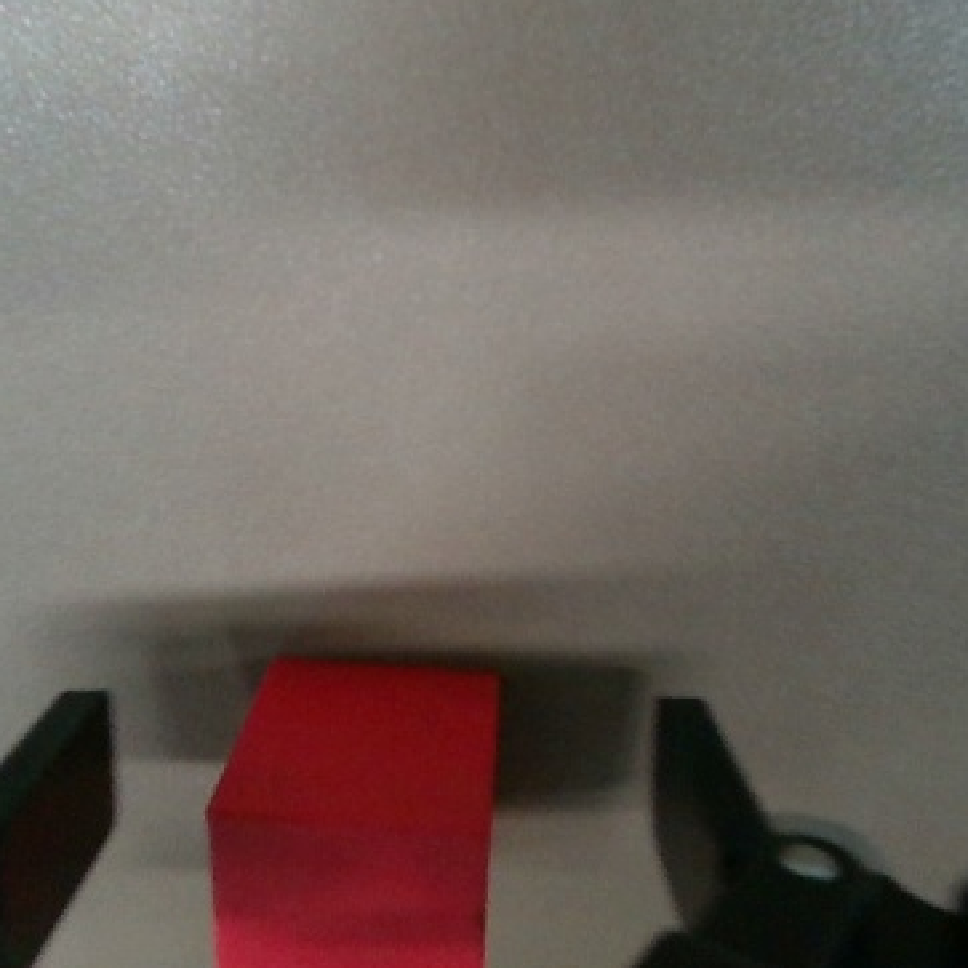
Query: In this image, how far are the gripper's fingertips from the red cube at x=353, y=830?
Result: 5 cm from the fingertips.
